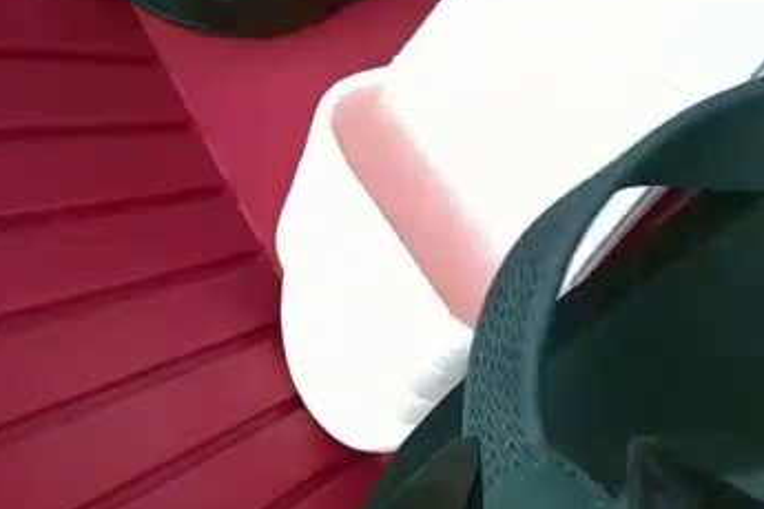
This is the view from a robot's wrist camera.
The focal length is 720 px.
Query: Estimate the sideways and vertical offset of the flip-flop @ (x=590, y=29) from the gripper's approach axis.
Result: It's 1.5 cm to the right and 6.7 cm up in the gripper's frame.
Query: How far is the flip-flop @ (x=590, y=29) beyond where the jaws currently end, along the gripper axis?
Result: Estimated 10.6 cm.
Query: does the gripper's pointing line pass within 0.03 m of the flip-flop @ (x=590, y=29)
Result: No.
